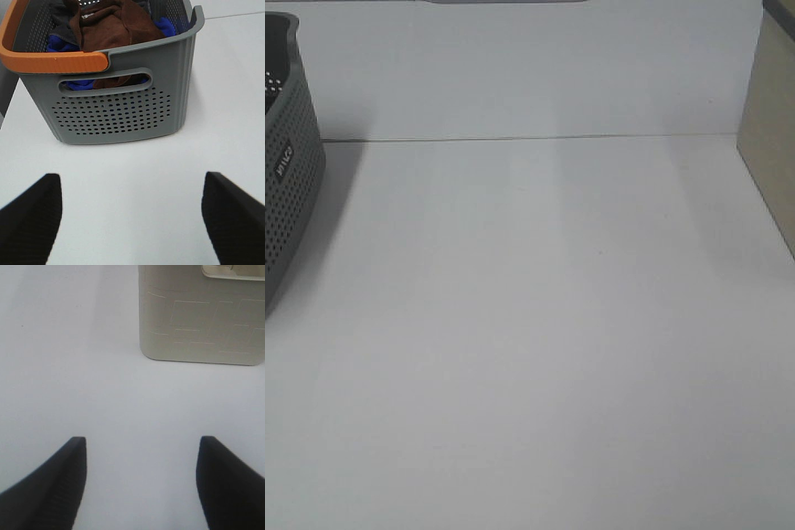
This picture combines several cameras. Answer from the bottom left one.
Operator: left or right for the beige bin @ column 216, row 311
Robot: Right.
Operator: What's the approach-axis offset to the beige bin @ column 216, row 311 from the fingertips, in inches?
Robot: 10.5 in.
